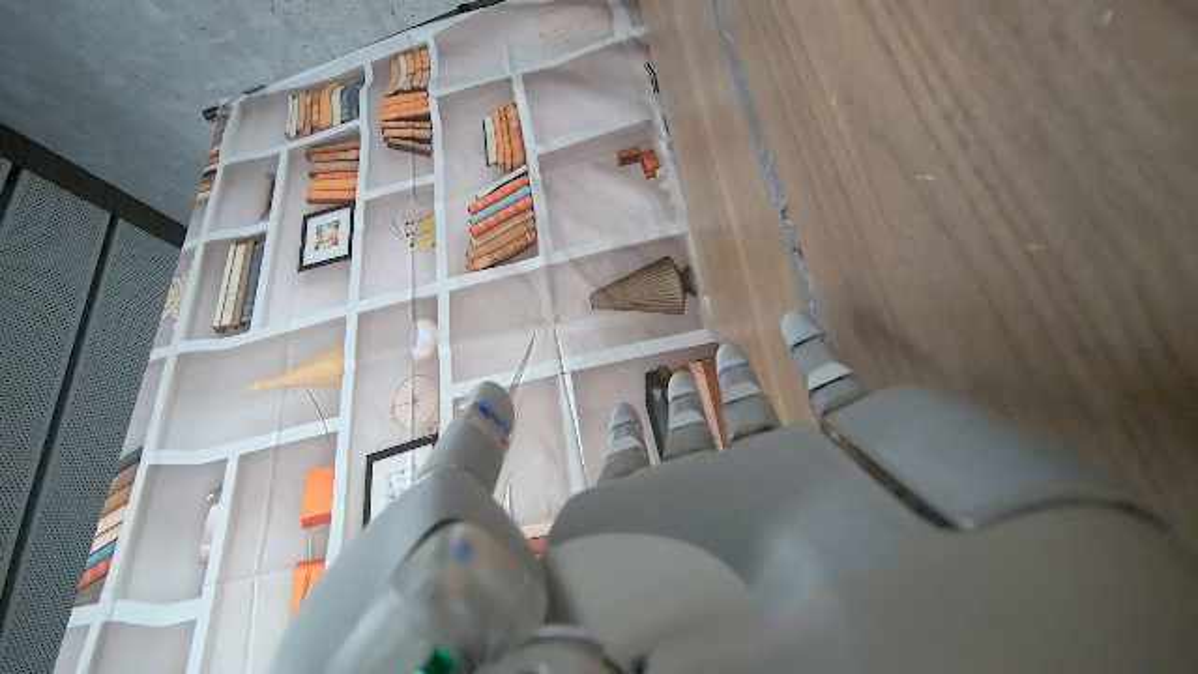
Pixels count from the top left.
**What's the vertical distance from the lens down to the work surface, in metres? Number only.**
0.105

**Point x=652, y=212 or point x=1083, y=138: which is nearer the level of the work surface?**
point x=1083, y=138

